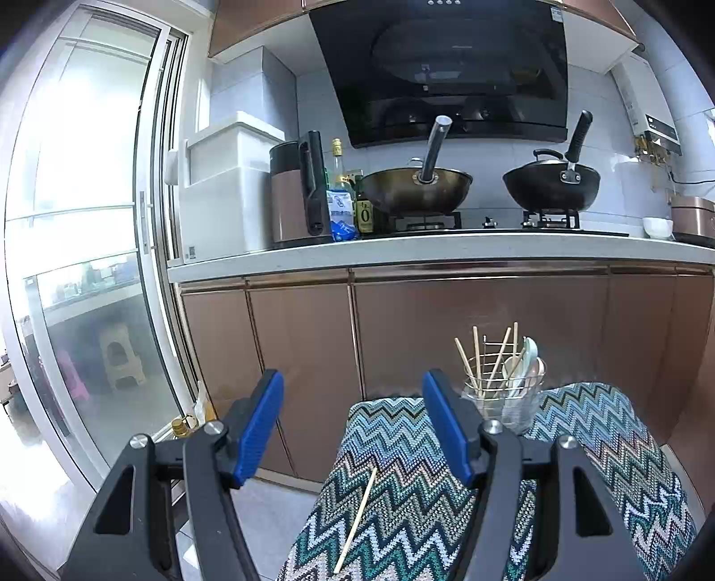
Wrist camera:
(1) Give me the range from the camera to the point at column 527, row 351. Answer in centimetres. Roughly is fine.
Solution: ~37 centimetres
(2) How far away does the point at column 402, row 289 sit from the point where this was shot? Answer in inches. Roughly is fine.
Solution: ~20 inches
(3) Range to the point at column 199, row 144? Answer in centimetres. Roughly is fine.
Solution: ~57 centimetres
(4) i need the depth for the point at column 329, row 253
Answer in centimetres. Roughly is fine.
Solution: ~53 centimetres
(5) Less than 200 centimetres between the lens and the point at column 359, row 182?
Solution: yes
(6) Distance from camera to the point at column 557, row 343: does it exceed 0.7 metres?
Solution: no
